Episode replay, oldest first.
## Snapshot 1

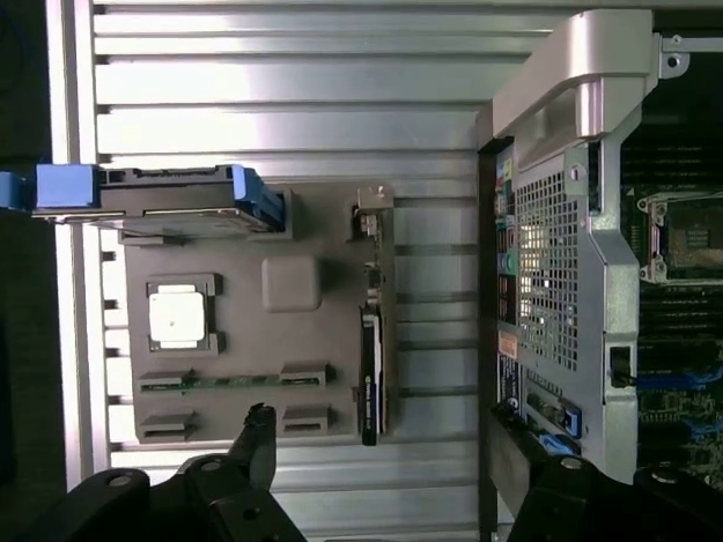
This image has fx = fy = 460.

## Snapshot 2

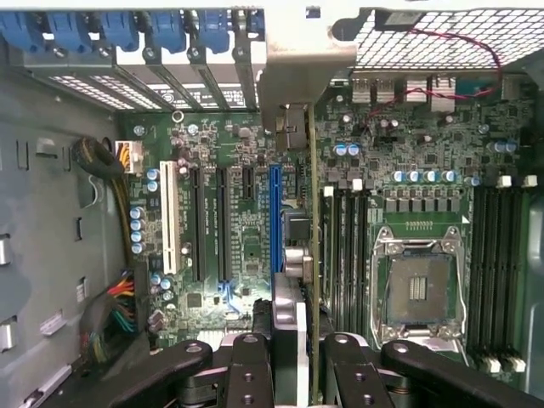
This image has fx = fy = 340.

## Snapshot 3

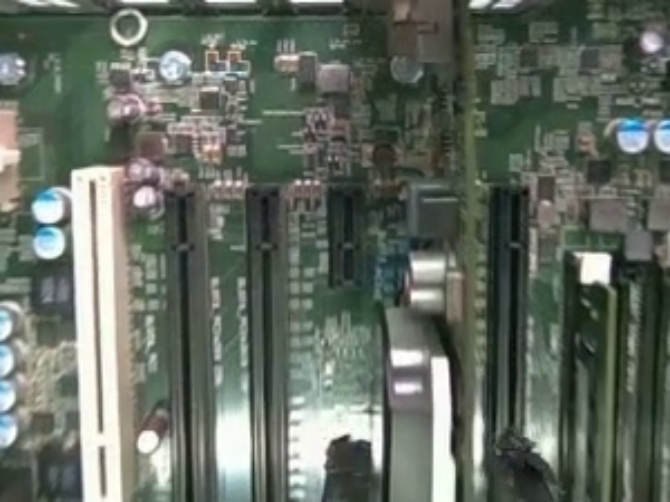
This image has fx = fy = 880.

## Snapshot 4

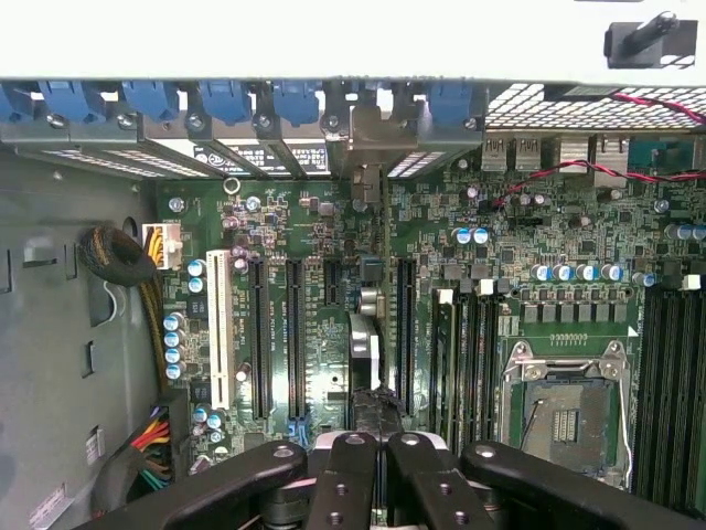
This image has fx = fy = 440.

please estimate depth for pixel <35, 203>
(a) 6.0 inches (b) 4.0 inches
(a)
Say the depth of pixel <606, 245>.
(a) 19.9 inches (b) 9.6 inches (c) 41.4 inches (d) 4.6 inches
(b)
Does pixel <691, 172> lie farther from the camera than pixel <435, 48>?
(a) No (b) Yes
(b)
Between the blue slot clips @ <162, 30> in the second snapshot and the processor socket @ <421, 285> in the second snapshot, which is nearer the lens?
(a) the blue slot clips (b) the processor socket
(a)
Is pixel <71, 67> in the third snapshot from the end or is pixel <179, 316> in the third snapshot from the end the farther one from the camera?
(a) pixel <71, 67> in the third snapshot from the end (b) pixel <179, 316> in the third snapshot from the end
(b)
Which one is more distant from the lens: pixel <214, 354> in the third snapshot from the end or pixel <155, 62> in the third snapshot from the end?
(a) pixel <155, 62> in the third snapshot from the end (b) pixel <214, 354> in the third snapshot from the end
(a)
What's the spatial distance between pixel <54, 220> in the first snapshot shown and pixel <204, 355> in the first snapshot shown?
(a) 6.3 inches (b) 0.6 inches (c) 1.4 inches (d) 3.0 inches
(a)
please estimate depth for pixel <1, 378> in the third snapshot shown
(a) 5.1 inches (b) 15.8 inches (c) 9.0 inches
(c)
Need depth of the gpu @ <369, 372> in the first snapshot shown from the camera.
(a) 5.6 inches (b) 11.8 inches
(b)
